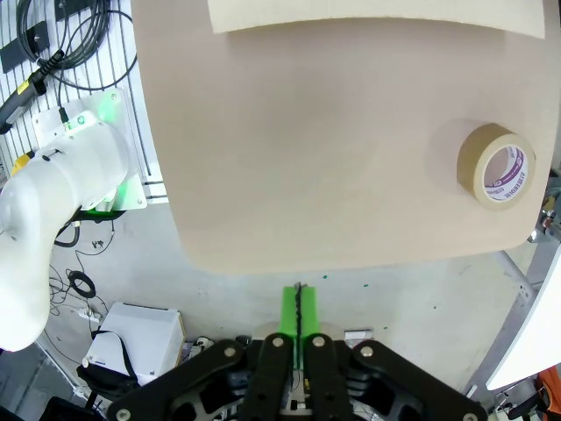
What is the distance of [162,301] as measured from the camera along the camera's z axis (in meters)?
1.768

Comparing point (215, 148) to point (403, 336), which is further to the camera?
point (403, 336)

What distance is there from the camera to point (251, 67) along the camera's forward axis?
13.05 inches

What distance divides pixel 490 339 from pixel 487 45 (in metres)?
2.432

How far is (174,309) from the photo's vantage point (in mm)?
1795

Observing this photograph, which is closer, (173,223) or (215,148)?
(215,148)

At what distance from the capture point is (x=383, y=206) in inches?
16.31

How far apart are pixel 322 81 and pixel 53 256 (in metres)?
2.073

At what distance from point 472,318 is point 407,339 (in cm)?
48.6

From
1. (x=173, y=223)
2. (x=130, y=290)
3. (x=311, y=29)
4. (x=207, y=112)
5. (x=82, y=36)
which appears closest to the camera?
(x=311, y=29)

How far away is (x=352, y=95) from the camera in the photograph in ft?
1.129

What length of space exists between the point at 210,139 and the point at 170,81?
90 mm

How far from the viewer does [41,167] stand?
33.8cm

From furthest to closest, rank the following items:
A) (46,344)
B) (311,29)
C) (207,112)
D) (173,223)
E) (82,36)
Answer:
1. (46,344)
2. (173,223)
3. (82,36)
4. (207,112)
5. (311,29)

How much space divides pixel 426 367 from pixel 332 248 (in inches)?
88.72

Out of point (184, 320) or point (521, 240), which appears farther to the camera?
point (184, 320)

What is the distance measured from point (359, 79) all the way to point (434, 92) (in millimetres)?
98

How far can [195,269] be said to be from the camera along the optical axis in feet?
5.366

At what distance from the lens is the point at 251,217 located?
428 millimetres

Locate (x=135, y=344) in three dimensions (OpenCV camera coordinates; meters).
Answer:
(-0.814, 0.702, 1.527)

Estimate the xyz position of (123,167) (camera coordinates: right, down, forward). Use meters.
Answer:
(-0.291, -0.096, 0.523)

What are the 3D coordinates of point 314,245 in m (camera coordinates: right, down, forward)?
(0.048, 0.038, 0.447)

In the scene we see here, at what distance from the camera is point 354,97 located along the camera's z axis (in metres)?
0.346
